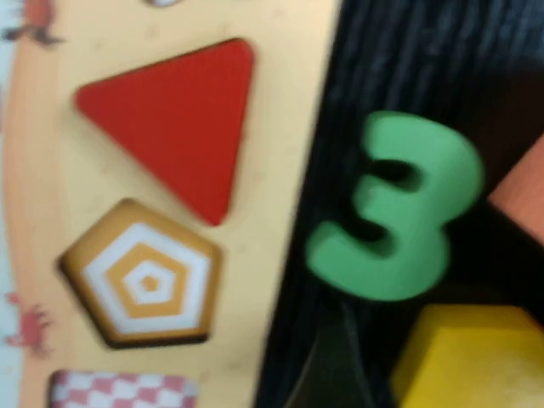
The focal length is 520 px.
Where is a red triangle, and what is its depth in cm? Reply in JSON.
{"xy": [178, 118], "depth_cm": 9.4}
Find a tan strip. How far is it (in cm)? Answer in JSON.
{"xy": [281, 127], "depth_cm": 9.8}
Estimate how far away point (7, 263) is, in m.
0.11
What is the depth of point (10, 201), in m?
0.10
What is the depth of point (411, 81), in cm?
9.8
